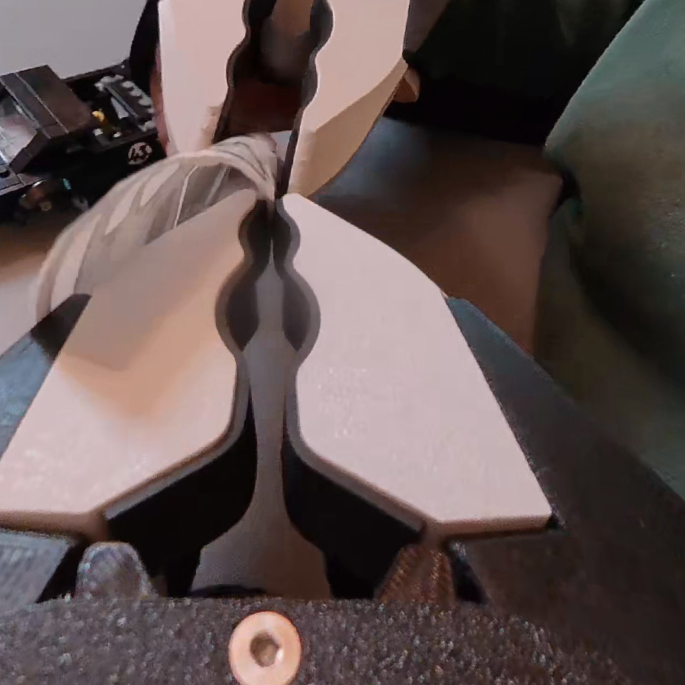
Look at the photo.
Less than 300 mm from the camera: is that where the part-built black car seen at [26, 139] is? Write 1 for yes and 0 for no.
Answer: 1
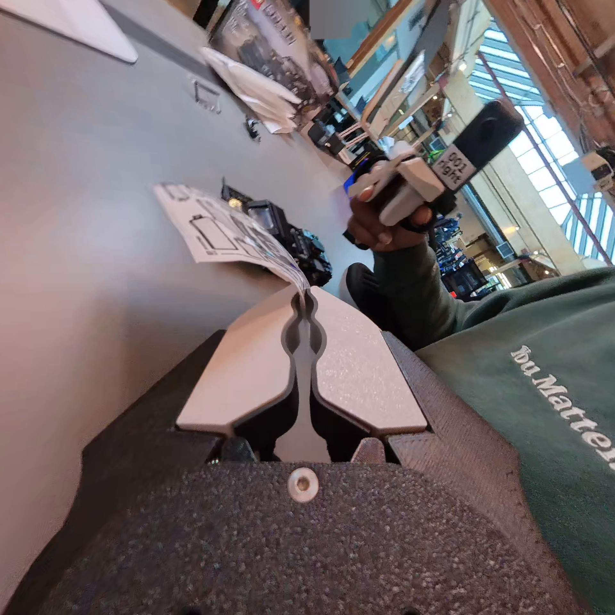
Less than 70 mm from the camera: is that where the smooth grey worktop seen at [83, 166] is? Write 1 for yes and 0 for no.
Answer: 0
